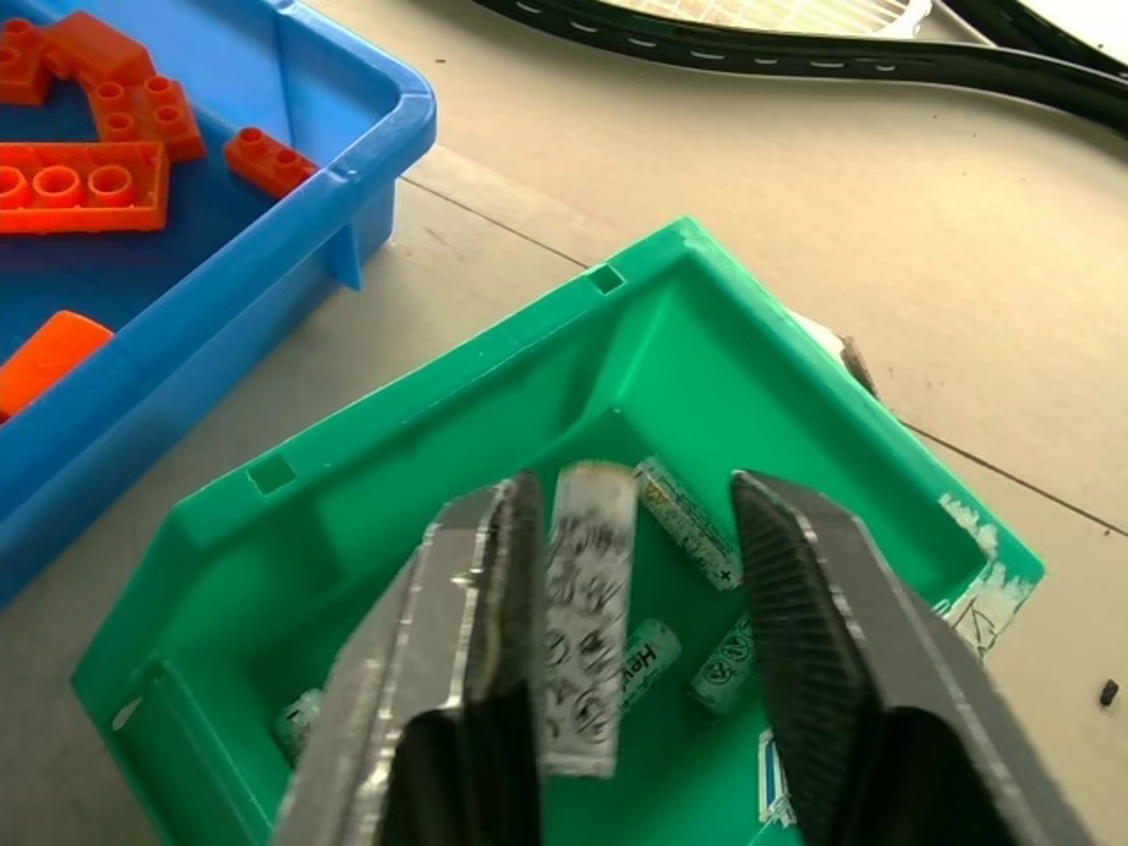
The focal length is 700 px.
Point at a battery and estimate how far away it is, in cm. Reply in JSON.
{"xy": [586, 615], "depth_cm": 16.5}
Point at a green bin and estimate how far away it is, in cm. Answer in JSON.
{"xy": [351, 512], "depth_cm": 15.6}
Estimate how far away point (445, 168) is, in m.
0.266
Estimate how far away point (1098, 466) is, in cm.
25.9
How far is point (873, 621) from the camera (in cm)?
6.4
